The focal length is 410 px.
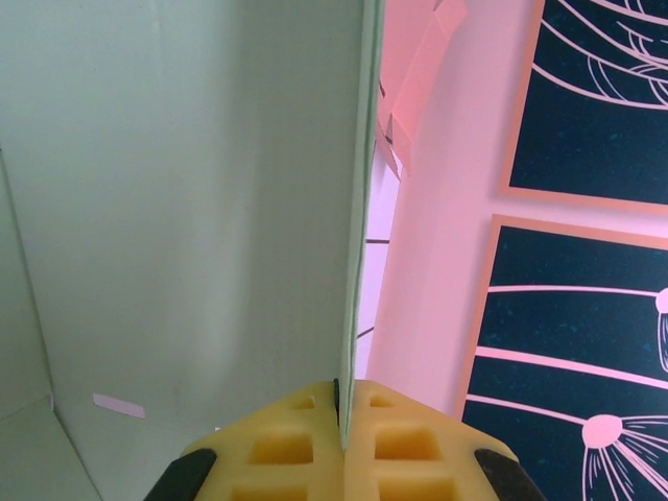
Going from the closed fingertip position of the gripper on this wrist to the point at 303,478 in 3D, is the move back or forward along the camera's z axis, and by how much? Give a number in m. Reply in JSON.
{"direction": "back", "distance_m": 0.036}

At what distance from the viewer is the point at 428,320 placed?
0.488 metres

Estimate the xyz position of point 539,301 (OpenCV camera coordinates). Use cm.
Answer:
(22.1, 5.0, 44.1)

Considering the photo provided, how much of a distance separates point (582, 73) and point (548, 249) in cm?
18.5

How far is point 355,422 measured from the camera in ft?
0.234

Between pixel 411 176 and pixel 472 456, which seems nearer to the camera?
pixel 472 456

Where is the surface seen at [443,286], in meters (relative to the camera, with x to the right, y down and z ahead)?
(0.127, 0.037, 0.480)

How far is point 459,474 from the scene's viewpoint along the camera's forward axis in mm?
57

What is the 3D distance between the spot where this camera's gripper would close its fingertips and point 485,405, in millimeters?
431

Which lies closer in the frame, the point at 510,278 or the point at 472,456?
the point at 472,456

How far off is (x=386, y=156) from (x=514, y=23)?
243mm

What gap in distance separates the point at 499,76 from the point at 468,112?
4.9 centimetres

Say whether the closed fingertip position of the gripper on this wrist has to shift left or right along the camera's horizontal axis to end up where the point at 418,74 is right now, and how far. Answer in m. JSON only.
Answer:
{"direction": "right", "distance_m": 0.077}

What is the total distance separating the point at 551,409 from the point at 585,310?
0.113 meters

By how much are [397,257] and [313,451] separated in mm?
442

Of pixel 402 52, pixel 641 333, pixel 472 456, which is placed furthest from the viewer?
pixel 641 333

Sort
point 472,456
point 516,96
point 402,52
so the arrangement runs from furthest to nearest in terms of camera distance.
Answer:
point 516,96, point 402,52, point 472,456

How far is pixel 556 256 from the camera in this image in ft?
1.424

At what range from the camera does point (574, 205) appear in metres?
0.427

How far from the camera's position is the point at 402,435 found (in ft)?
0.231

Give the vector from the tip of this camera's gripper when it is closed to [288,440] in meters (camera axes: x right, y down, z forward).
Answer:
(-0.010, -0.002, -0.022)

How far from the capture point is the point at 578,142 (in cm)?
42.4

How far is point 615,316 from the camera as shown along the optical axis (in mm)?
414

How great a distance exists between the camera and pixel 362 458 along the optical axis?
2.40 inches

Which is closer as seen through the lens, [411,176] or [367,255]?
[367,255]

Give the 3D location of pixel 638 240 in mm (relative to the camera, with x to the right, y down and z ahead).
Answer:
(303, -14, 405)
